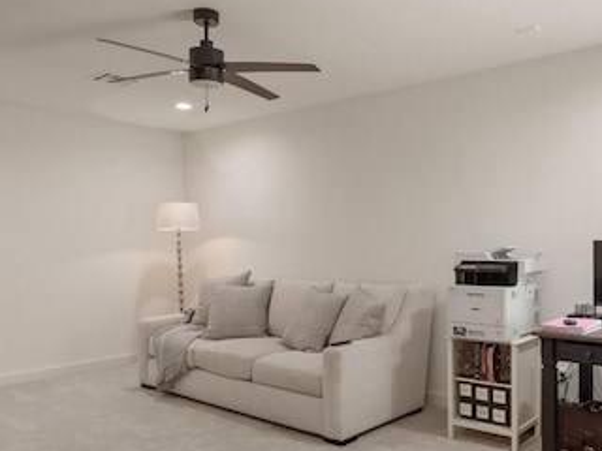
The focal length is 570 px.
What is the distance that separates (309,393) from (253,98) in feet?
8.56

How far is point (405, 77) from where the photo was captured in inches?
170

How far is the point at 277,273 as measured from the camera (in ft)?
18.4

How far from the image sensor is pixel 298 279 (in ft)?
17.7

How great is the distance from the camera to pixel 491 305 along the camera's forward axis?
3.31 m

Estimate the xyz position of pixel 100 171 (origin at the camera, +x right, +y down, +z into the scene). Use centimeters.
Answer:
(-190, -50, 603)

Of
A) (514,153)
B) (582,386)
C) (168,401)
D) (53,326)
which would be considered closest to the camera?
(582,386)

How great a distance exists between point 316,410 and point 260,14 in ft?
7.67

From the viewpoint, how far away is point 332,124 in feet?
16.8

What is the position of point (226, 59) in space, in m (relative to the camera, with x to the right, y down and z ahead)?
(-0.47, -1.10, 4.05)

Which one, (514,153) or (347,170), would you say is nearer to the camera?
(514,153)

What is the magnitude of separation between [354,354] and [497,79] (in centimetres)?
215

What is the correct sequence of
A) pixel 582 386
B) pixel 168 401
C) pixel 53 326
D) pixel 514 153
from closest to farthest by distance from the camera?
pixel 582 386 → pixel 514 153 → pixel 168 401 → pixel 53 326

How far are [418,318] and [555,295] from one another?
0.99m

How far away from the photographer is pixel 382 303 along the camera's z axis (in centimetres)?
414

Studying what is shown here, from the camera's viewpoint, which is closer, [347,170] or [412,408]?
[412,408]

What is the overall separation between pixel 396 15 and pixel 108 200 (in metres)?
3.89

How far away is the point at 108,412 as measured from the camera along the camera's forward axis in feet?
14.4

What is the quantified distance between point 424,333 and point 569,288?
43.5 inches

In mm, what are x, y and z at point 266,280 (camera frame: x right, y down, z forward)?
(-290, 515, 5320)

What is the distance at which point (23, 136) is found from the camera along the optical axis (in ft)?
18.3

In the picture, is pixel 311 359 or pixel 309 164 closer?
pixel 311 359

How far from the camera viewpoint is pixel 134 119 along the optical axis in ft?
19.8
